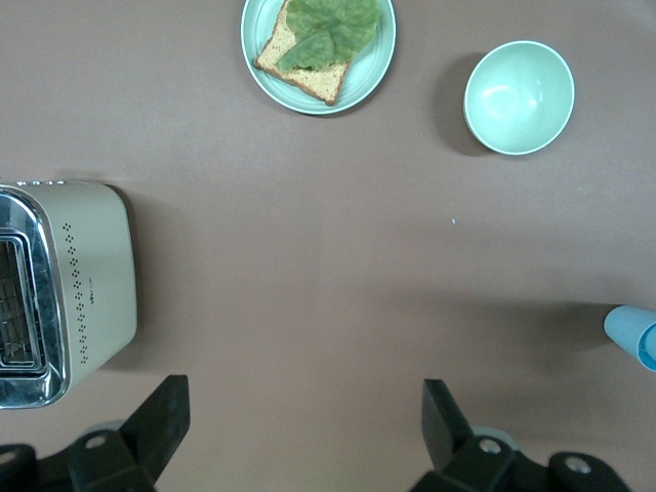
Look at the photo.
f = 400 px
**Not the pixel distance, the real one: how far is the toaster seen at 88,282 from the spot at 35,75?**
Roughly 313 millimetres.

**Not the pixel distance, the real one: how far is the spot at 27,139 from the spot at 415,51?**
Roughly 556 millimetres.

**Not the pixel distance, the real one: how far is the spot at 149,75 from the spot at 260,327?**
Roughly 390 millimetres.

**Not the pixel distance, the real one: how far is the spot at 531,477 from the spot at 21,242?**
Roughly 488 millimetres.

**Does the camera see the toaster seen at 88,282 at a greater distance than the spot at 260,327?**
Nope.

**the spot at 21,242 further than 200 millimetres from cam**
Yep.

